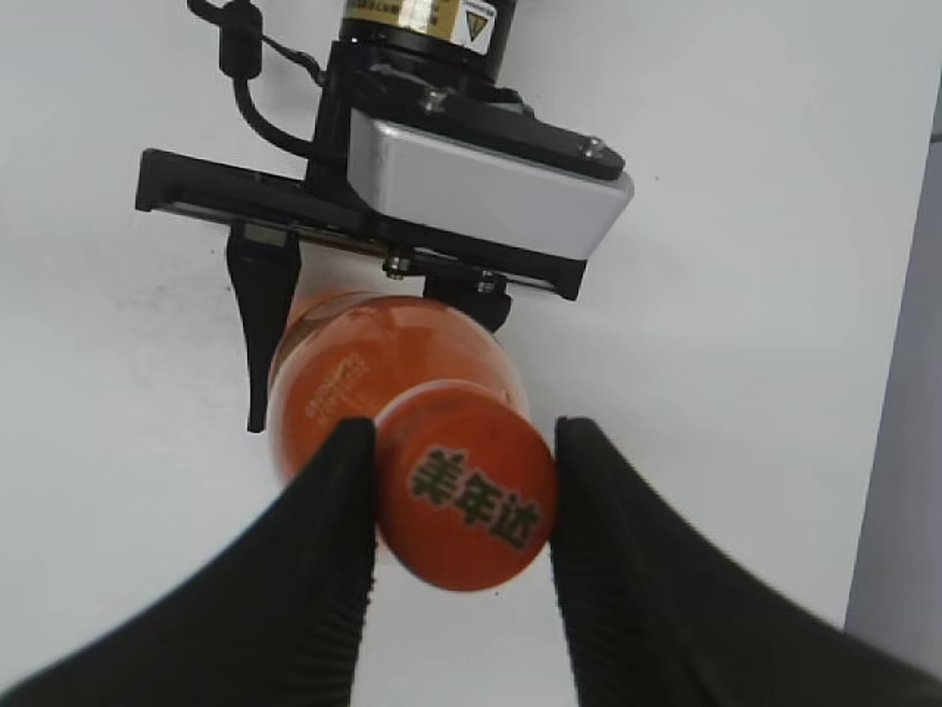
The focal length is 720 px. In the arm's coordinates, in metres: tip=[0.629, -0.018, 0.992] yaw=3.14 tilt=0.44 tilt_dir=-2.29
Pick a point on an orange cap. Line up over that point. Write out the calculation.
Orange cap: at (467, 505)
Going straight down, the gripper lands at: (466, 480)
Gap right in the picture ≈ -0.004 m
Gap up in the picture ≈ 0.000 m
Picture right, in the arm's axes = (cos(yaw), sin(yaw)) = (cos(3.14), sin(3.14)) = (-1.000, 0.002)
Picture up, in the arm's axes = (-sin(yaw), cos(yaw)) = (-0.002, -1.000)
Move = gap right × picture right + gap up × picture up = -0.004 × (-1.000, 0.002) + 0.000 × (-0.002, -1.000) = (0.004, 0.000) m
New position = tip + move = (0.629, -0.018) + (0.004, 0.000) = (0.633, -0.018) m
Length of the move = √(0.004² + 0.000²) = 0.004 m
Lined up before the move (within 0.02 m)? 0.004 < 0.02, so yes
